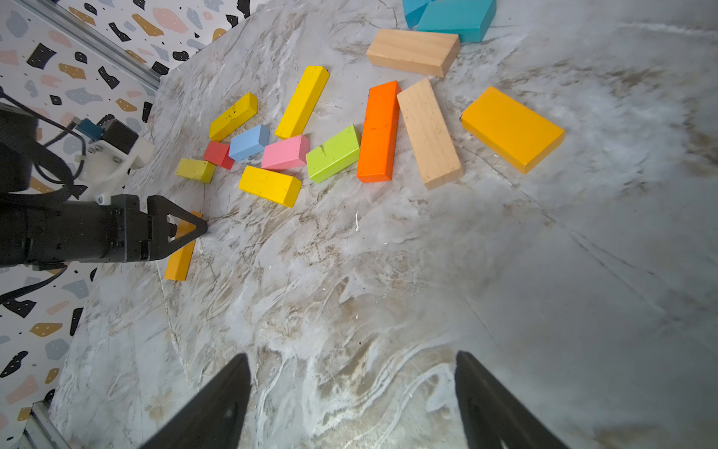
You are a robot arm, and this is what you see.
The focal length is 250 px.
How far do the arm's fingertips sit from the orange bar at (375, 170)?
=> 15.4 centimetres
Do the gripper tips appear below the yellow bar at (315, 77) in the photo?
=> yes
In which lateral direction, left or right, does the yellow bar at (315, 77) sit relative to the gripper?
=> left
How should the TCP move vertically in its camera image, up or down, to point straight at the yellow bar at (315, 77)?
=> up
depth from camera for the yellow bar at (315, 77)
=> 29.5 centimetres
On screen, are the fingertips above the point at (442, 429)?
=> yes
